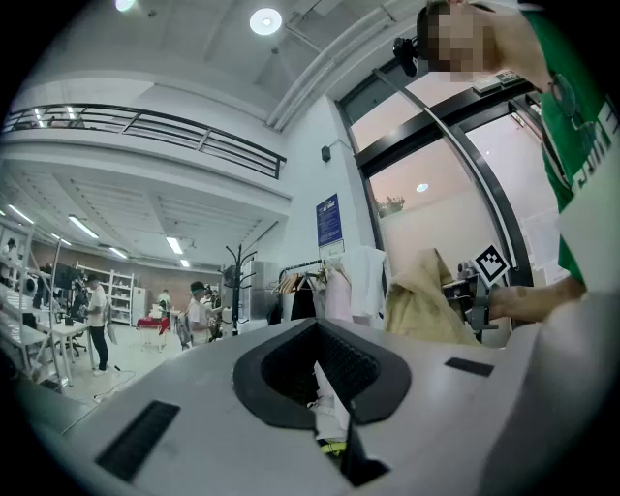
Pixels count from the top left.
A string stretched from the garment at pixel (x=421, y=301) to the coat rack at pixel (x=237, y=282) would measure 4 feet.
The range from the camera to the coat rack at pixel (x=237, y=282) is 4 feet.
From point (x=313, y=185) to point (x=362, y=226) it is 3 feet.
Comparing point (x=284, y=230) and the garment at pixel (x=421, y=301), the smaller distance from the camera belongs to the garment at pixel (x=421, y=301).
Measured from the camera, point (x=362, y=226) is 4 feet away.
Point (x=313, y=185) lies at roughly 5 feet from the camera.
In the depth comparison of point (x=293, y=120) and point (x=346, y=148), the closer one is point (x=346, y=148).
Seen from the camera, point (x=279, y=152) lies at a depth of 9 feet.
